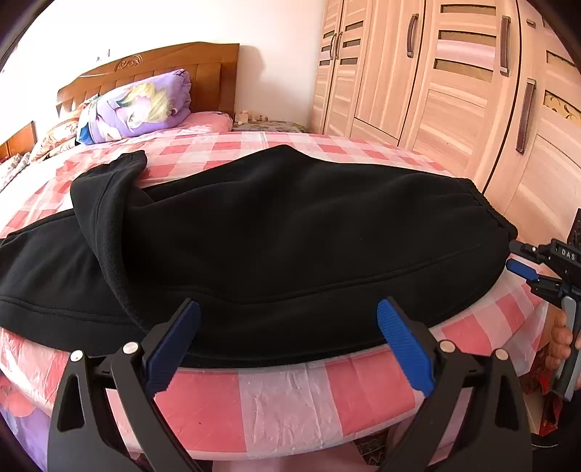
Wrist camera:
Question: The point at column 268, row 221: less than 10 centimeters from camera? Write 1 for yes and 0 for no.
Answer: 0

Question: Is the camera more than 4 centimeters away from the point at column 279, row 418? Write 1 for yes and 0 for no.
Answer: 1

Question: Depth estimate for the point at column 126, row 345, please. Answer in a sentence.
Answer: The camera's distance to the point at column 126, row 345 comes out to 6.3 centimeters.

Question: In terms of distance to the camera, which is greater: the point at column 215, row 301 or the point at column 354, row 70? Answer in a sentence.
Answer: Ranking the point at column 215, row 301 and the point at column 354, row 70 by depth, the farther comes out as the point at column 354, row 70.

Question: which is deeper the point at column 146, row 279 or the point at column 355, row 279
Answer in a sentence.
Answer: Of the point at column 146, row 279 and the point at column 355, row 279, the one sitting further away is the point at column 355, row 279.

